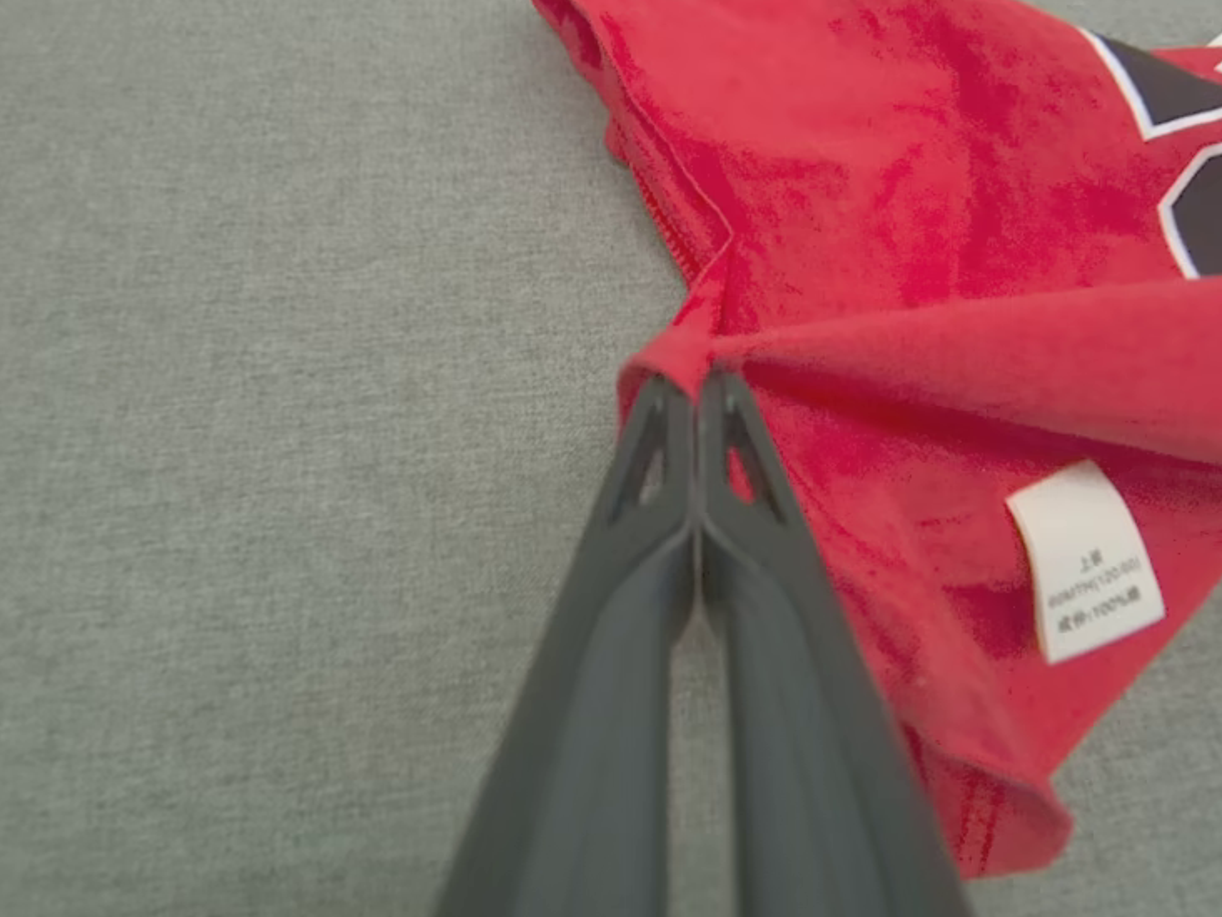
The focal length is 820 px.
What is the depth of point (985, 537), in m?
0.154
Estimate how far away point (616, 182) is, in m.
0.227
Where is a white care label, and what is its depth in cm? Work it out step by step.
Location: (1085, 563)
Endpoints: (1049, 478), (1109, 643)
Size in the image = sqrt((1109 - 1049)^2 + (643 - 478)^2) = 176 px
Actual size ≈ 3.1 cm
Distance = focal length * actual size / size in the image = 820 * 3.1 / 176 = 14.4 cm
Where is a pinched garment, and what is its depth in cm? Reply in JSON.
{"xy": [920, 132], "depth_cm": 21.8}
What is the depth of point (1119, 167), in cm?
19.8
